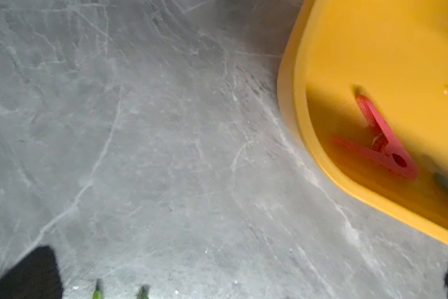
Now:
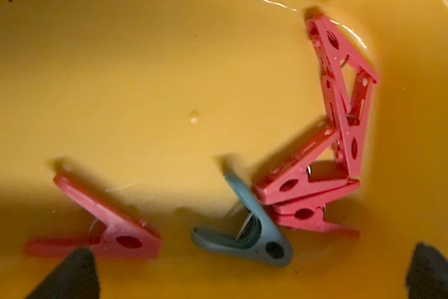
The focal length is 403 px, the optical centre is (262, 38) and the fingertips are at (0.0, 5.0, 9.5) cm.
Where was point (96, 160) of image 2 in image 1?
[378, 95]
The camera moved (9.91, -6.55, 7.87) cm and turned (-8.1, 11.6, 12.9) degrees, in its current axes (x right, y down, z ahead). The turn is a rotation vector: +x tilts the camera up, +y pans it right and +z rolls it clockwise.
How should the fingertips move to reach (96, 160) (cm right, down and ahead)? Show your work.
Match in image 1: (378, 95)
Lens distortion: small
With the camera's turn undone = (378, 95) rotated by (8.1, -11.6, -12.9) degrees = (297, 20)
Parallax in x = 297 − 96 = 201 px
Pixels from centre = 297 − 262 = 35 px
Depth = (focal length × move right − pixels from centre × move ahead) ÷ parallax = (403 × 9.91 − 35 × 7.87) ÷ 201 = (3993.73 − 275.45) ÷ 201 = 3718.28 ÷ 201 = 18.5 cm
Right of the camera ≈ -7.6 cm
Down from the camera ≈ 5.2 cm
From the fingertips = (right, down, depth) − fingertips = (-7.6, 5.2, 18.5) − (0.0, 5.0, 9.5) = (-7.6, 0.2, 9.0) cm
Would the fingertips close on that exact spot? no
